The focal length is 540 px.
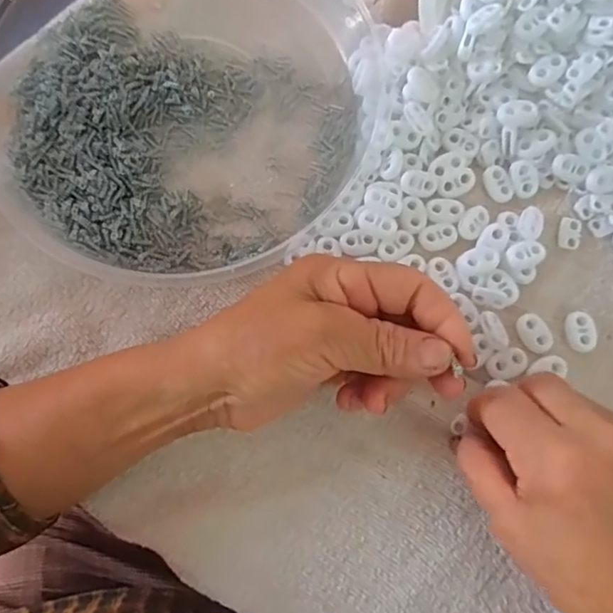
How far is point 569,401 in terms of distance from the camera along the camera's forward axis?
24.0 cm

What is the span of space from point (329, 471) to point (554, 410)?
4.45 inches

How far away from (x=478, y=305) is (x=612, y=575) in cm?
14.3

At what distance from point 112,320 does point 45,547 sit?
0.247 metres

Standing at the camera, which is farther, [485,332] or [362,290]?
[485,332]

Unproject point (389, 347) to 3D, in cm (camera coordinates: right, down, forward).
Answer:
(3.4, 1.7, 23.1)

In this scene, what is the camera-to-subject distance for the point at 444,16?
327 millimetres

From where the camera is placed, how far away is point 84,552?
0.430m

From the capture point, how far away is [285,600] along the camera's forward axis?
0.888 feet

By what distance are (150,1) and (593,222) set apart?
30.6cm

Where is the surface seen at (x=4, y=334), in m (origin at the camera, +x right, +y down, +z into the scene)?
(-0.170, 0.016, 0.293)

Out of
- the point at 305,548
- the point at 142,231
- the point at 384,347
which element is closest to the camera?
the point at 384,347

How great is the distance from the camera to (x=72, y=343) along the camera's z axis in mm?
293

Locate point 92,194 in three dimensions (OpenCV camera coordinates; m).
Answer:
(-0.121, -0.064, 0.299)

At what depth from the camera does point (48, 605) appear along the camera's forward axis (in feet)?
1.299

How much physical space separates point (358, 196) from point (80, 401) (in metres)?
0.188

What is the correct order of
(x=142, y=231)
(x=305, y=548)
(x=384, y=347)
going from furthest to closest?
1. (x=142, y=231)
2. (x=305, y=548)
3. (x=384, y=347)

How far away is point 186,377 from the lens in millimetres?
229

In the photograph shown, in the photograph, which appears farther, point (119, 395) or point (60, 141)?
point (60, 141)

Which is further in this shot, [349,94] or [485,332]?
[349,94]

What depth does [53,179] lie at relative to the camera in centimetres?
30.0

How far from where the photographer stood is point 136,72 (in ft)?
1.059

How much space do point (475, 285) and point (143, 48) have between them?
24.9 cm
